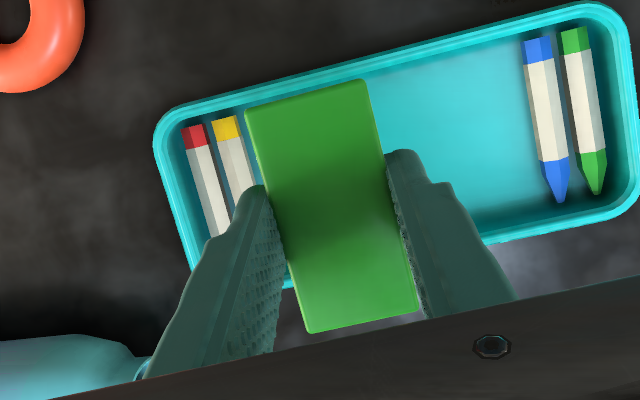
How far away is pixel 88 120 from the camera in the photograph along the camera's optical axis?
31.7cm

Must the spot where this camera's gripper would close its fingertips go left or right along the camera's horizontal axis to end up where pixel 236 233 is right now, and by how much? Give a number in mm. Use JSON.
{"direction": "left", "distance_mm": 29}

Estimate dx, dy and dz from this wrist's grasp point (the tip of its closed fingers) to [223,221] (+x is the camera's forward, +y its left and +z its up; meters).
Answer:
(0.123, 0.062, -0.013)

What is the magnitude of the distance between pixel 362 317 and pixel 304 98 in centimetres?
7.6

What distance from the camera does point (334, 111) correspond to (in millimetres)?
163

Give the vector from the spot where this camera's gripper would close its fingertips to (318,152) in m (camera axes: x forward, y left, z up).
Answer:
(-0.019, 0.006, 0.015)

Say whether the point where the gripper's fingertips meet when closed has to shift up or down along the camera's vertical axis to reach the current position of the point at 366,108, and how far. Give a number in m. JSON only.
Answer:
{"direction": "up", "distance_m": 0.028}

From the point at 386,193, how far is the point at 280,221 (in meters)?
0.036

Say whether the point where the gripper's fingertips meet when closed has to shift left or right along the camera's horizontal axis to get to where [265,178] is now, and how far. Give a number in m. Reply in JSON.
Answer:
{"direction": "left", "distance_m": 0.023}

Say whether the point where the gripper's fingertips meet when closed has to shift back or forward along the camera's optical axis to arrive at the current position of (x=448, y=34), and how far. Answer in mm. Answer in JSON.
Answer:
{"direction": "forward", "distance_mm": 83}

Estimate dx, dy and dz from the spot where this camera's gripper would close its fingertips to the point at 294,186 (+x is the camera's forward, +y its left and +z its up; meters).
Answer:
(-0.016, 0.013, 0.004)

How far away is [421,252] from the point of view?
113 mm

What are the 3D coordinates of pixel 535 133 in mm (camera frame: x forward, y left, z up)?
(293, -121, 37)

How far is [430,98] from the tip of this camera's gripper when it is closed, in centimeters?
13.8

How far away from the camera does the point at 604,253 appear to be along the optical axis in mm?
315

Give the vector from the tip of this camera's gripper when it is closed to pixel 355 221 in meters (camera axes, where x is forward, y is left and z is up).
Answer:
(-0.015, -0.006, -0.007)

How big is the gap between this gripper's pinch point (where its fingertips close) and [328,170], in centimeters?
2.0

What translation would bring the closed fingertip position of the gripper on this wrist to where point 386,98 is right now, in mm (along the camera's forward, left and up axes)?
(113, -33, 57)

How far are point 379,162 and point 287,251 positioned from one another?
4.2 cm

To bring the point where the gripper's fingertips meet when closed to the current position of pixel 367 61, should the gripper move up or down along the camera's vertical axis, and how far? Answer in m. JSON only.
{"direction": "up", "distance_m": 0.071}
